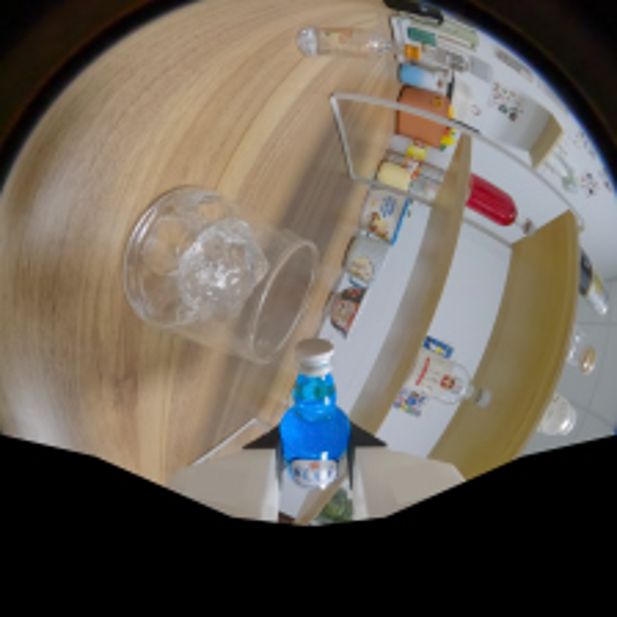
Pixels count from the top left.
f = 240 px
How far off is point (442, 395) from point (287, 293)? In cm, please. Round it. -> approximately 15cm
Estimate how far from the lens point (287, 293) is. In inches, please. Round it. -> approximately 6in
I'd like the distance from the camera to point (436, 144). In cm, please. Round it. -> approximately 52cm
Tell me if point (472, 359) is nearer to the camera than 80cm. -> no
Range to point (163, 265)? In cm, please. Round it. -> approximately 8cm
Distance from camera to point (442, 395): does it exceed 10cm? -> yes
